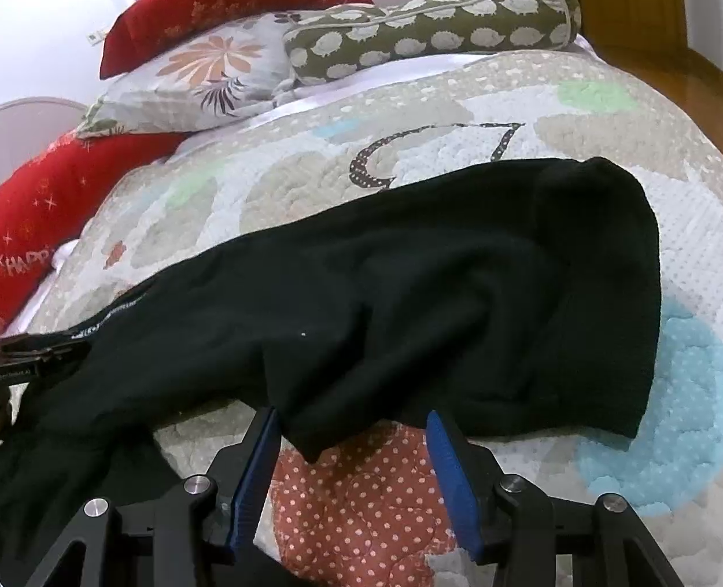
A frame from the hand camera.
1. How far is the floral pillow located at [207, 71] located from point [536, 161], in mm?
556
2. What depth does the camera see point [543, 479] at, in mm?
98
